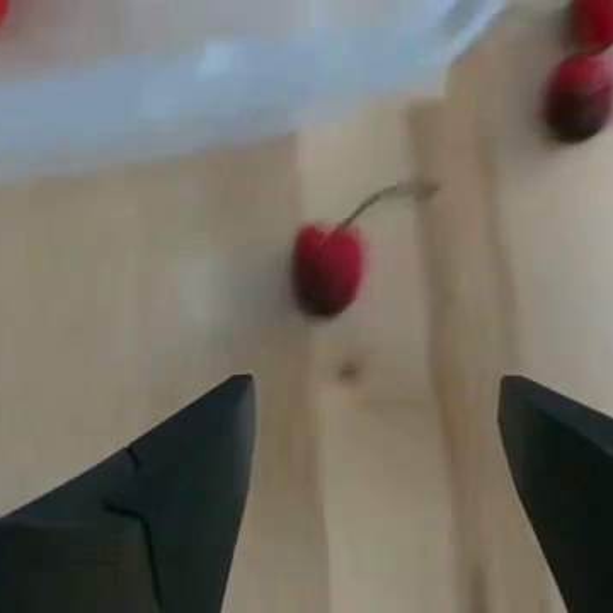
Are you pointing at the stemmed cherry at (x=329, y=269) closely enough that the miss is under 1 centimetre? no
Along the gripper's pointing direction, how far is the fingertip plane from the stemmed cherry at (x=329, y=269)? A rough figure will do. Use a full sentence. In the gripper's forward direction, the gap from the tips to the stemmed cherry at (x=329, y=269) measures 4 centimetres.
